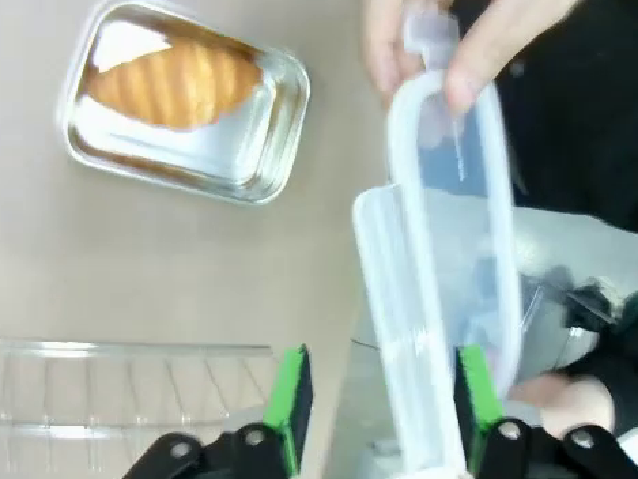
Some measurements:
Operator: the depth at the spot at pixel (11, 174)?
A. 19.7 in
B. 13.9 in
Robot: B
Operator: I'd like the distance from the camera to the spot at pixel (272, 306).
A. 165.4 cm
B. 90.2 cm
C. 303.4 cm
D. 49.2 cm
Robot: D
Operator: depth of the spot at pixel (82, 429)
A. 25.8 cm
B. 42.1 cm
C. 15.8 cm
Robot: B
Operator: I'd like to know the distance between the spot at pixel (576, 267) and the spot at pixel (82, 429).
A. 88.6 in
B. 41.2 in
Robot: A
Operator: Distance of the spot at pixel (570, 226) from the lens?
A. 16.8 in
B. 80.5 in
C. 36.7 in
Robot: B
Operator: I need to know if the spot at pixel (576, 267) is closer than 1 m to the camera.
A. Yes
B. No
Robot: B
